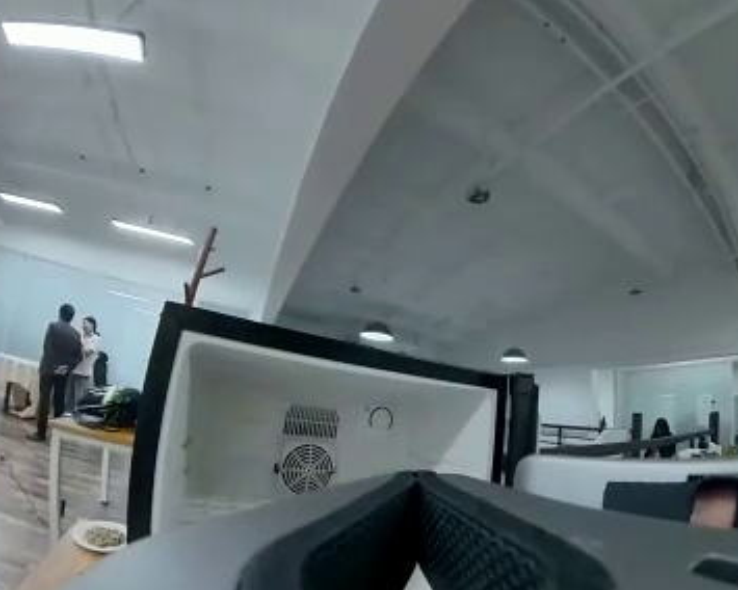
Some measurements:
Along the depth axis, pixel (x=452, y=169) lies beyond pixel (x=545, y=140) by 0.53m.
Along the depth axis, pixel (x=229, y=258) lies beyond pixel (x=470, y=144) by 3.00m.
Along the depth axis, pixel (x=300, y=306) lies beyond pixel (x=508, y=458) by 5.21m.
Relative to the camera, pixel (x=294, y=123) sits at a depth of 2.81m.
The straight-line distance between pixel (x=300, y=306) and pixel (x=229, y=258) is 1.58m.
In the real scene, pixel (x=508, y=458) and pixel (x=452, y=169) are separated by 2.96m, point to point.
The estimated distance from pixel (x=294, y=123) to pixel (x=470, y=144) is 1.64m.
